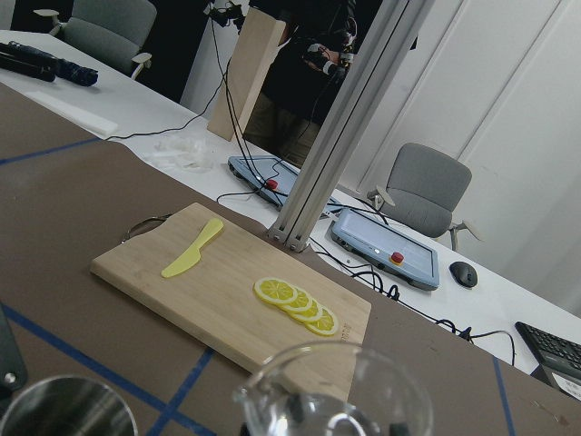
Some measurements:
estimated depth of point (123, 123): 1.13 m.
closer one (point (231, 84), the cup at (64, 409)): The cup at (64, 409).
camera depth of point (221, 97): 1.31 m.
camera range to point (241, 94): 1.30 m.
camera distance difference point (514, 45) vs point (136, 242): 1.61 m.
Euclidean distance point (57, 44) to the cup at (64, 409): 1.61 m.
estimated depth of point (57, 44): 1.45 m.
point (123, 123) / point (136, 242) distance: 0.71 m.
